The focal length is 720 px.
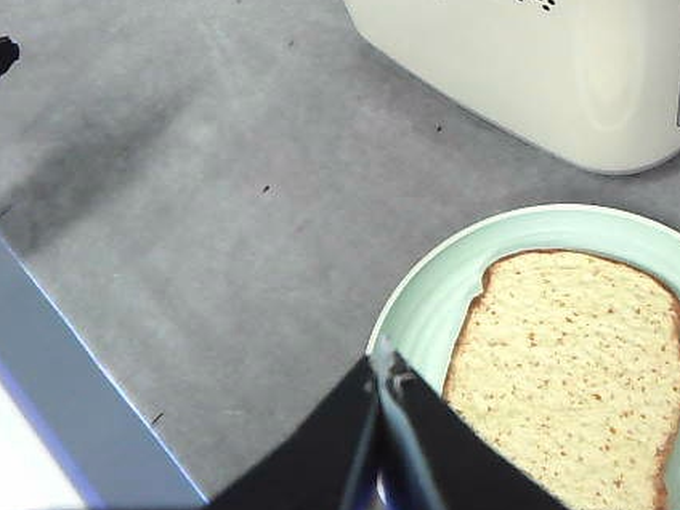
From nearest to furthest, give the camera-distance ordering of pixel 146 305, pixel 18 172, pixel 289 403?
pixel 289 403
pixel 146 305
pixel 18 172

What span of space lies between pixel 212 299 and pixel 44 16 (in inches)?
13.54

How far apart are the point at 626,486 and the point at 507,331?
91 mm

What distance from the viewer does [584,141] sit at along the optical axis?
370 millimetres

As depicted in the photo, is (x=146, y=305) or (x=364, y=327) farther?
(x=146, y=305)

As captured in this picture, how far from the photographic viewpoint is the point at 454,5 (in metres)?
0.35

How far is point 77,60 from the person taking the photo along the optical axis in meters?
0.60

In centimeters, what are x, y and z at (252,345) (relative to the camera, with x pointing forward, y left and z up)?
(43.9, 5.2, -5.4)

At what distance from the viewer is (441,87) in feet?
1.45

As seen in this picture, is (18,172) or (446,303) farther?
(18,172)

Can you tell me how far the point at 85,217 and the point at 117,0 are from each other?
0.21 metres

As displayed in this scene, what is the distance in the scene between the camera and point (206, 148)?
1.697 feet

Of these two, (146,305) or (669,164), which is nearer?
(669,164)

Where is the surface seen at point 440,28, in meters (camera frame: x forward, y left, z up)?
(0.378, -0.053, 0.120)

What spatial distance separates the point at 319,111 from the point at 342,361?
7.14 inches

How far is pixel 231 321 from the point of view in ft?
1.48

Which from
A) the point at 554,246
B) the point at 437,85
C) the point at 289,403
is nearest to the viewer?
the point at 554,246

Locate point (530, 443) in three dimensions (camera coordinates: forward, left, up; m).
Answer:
(0.340, -0.090, -0.089)

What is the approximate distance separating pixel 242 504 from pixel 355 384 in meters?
0.04

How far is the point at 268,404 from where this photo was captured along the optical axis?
42.0cm

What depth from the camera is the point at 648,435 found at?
12.78 inches

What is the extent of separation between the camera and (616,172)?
38.9 cm

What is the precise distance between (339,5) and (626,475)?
1.243 ft
